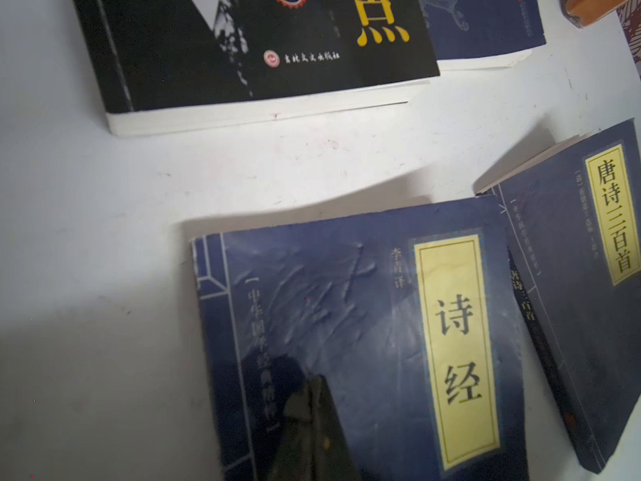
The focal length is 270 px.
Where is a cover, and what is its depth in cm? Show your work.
Pixel: (575, 204)
Edge pixels: (561, 151), (624, 425)
Span in pixels = sqrt((624 - 561)^2 + (425 - 151)^2) = 281 px
Actual span ≈ 18.3 cm
Distance from the camera = focal length * actual span / span in pixels = 270 * 18.3 / 281 = 17.6 cm
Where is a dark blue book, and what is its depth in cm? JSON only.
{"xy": [375, 301], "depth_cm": 10.0}
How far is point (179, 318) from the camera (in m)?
0.09
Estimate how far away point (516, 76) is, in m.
0.21
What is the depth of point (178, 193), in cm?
9.5
